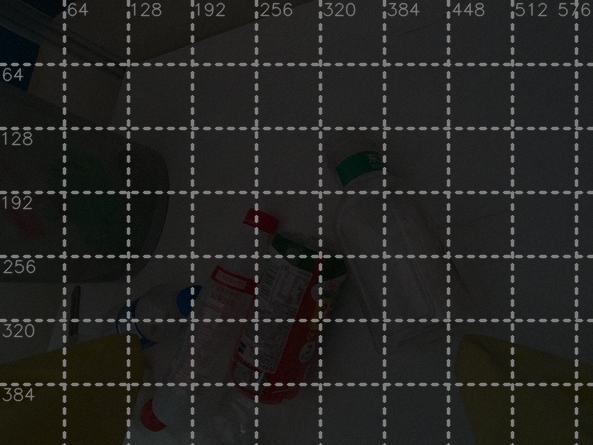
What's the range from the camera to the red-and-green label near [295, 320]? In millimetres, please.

257

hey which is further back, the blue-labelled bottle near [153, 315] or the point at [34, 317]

point at [34, 317]

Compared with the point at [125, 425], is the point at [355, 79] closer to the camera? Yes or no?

no

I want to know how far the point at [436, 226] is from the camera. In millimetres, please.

259

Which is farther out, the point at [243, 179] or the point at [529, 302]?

point at [243, 179]

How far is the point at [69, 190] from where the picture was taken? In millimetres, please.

402

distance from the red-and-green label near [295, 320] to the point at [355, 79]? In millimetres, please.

223

